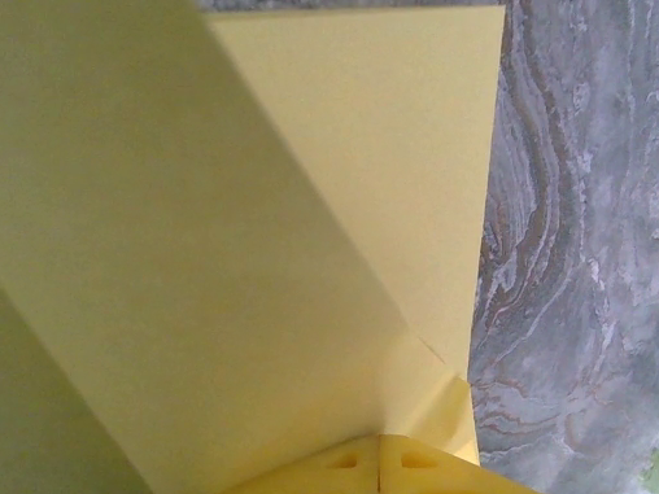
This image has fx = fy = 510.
The camera sees the spot at pixel (323,326) at a depth of 7.4 cm.
From the lens, the sheet located at (205,285) is about 6.1 cm away.
The nearer to the camera, of the spot at pixel (592,101) and the spot at pixel (248,354), is the spot at pixel (248,354).
The real-world distance between the sheet located at (205,285) and the spot at pixel (323,326) is approximately 2.0 cm.
The spot at pixel (398,306) is at a depth of 8.3 cm.
From where the picture was taken, the spot at pixel (592,412) is about 15.7 cm away.
Of the spot at pixel (642,224) and the spot at pixel (299,153), the shallower in depth is the spot at pixel (299,153).
